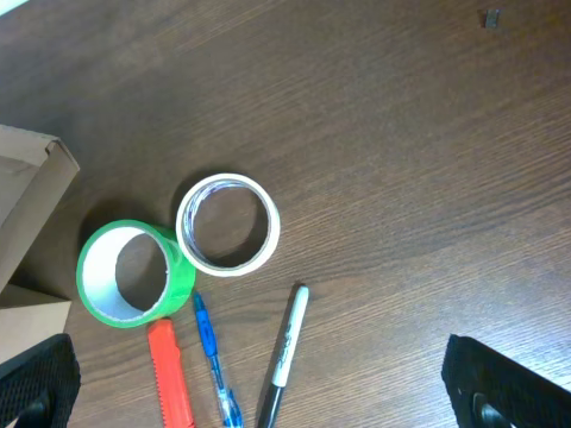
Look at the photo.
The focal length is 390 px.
Operator: Would the NumPy slice img[:, img.shape[1] // 2:] include the green tape roll? Answer in JSON.
Robot: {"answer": "no"}
Operator: Suppose two grippers wait at opposite side edges of the image. Which one, left or right, has the longer reach to the green tape roll? Answer in JSON.
Robot: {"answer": "right"}
